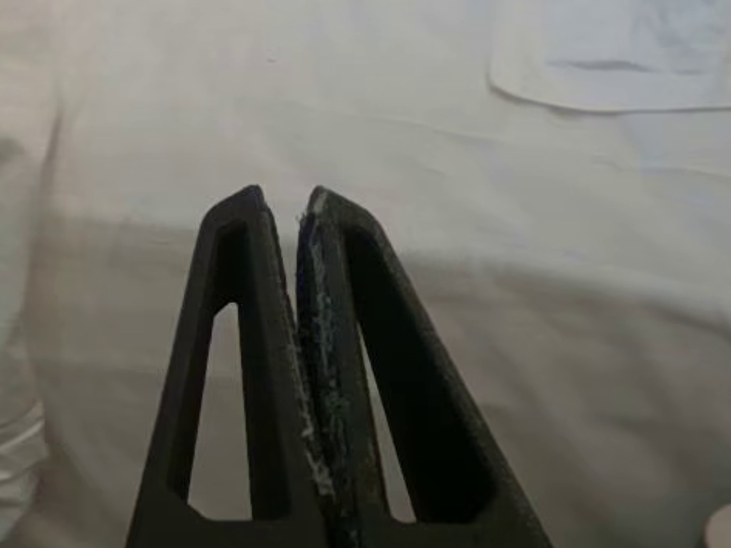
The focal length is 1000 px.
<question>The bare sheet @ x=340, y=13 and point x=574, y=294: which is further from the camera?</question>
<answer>The bare sheet @ x=340, y=13.</answer>
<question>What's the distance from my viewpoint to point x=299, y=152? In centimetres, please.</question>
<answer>39.3 centimetres.</answer>
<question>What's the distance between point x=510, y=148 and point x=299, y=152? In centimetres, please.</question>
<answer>8.4 centimetres.</answer>
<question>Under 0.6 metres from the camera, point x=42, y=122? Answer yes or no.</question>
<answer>Yes.</answer>
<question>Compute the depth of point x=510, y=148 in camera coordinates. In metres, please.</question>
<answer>0.403 metres.</answer>
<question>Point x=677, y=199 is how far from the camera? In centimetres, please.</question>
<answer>39.6 centimetres.</answer>
